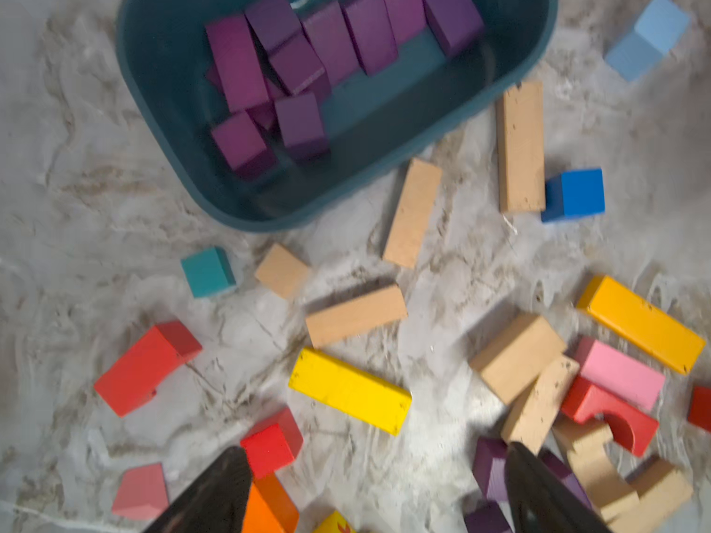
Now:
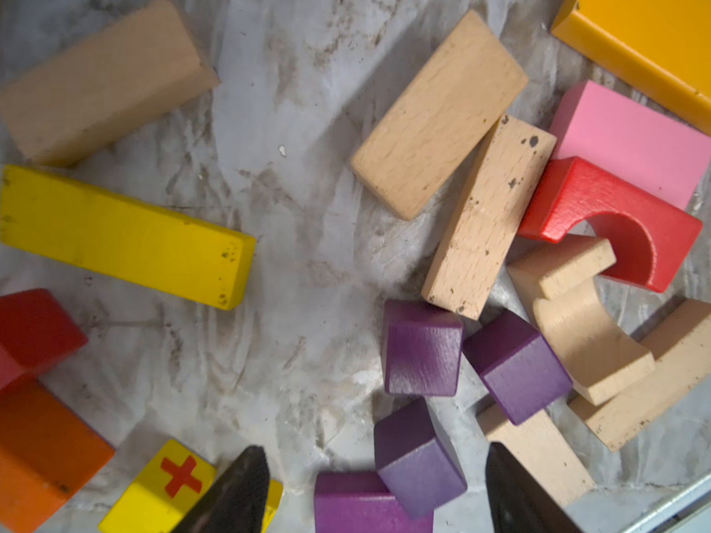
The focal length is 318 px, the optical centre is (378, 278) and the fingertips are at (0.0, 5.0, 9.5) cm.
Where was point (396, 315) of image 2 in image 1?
[490, 451]
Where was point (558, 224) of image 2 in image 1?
[581, 414]
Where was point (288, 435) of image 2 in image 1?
[408, 517]
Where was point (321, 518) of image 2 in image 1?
out of view
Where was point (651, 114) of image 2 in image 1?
[629, 358]
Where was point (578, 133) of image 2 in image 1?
[591, 365]
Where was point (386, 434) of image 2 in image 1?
[475, 523]
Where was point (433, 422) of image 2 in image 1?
[506, 519]
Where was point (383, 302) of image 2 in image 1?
[477, 438]
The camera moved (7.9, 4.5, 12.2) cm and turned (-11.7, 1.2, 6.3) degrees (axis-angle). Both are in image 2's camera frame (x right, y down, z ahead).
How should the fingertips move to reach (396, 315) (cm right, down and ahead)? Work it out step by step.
In image 1: (490, 451)
Lens distortion: small
Without the rotation = (490, 451) rotated by (11.7, -1.2, -6.3) degrees = (487, 362)
Shift in x = 487 - 396 = 91 px
Pixels from centre = 487 - 378 = 109 px
Depth = (focal length * move right - pixels from centre * move ahead) / shift = (318 * 7.9 - 109 * 12.2) / 91 = (2512.2 - 1329.8) / 91 = 1182.4 / 91 = 13.0 cm
Right of the camera = (x - centre x) * depth / focal length = (396 - 378) * 13.0 / 318 = 0.7 cm
Down from the camera = (y - centre y) * depth / focal length = (315 - 278) * 13.0 / 318 = 1.5 cm
From the fingertips = (right, down, depth) - fingertips = (0.7, 1.5, 13.0) - (0.0, 5.0, 9.5) = (0.7, -3.5, 3.5) cm
Between the fingers? no
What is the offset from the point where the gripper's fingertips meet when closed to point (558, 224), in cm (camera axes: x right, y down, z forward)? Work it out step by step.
In image 1: (581, 414)
Lens distortion: small, but non-square pixels can throw off triangulation
Depth ~ 11.8 cm
Right of the camera = (x - centre x) * depth / focal length = (558 - 378) * 11.8 / 318 = 6.7 cm
Down from the camera = (y - centre y) * depth / focal length = (224 - 278) * 11.8 / 318 = -2.0 cm
From the fingertips = (right, down, depth) - fingertips = (6.7, -2.0, 11.8) - (0.0, 5.0, 9.5) = (6.7, -7.0, 2.3) cm
Between the fingers? no
